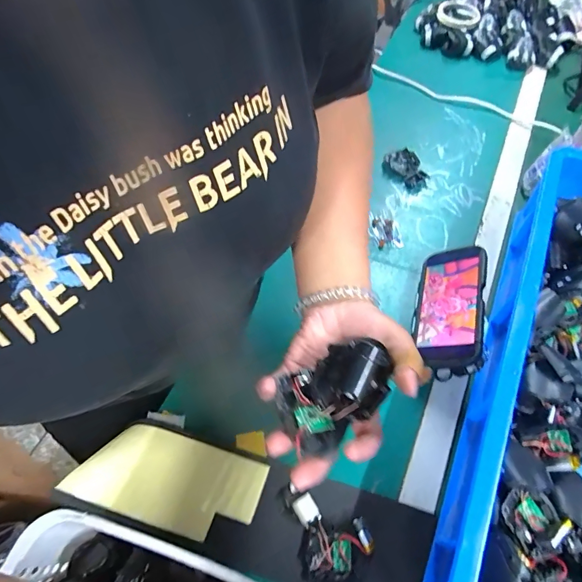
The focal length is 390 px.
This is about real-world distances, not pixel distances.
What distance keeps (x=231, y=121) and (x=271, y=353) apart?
33.6cm

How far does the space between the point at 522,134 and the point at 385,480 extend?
681mm

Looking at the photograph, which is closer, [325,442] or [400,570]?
[325,442]

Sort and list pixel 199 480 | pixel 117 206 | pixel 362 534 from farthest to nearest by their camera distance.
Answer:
1. pixel 199 480
2. pixel 362 534
3. pixel 117 206

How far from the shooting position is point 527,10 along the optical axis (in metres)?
0.86

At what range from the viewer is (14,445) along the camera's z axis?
1151 millimetres

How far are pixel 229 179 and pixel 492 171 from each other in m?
0.61

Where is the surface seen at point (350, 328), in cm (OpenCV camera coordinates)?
(4.8, 3.1, 29.7)

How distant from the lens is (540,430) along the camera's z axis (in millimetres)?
360

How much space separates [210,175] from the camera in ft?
0.66

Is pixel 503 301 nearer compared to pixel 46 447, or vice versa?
pixel 503 301

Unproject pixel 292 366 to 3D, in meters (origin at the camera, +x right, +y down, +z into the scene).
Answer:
(0.002, 0.060, 0.296)

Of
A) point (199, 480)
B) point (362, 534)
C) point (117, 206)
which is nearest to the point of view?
point (117, 206)

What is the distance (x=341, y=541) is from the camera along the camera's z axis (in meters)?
0.38

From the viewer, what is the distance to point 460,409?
0.44 meters

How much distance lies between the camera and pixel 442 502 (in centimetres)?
39.2

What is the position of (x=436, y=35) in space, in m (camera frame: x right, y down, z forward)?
(0.319, -0.549, 0.864)

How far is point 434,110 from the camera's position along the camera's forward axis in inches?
29.72

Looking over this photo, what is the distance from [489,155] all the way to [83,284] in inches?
28.10

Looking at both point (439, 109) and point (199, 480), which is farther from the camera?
point (439, 109)

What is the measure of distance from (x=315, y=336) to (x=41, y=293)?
185mm

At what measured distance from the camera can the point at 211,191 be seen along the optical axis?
20.6cm
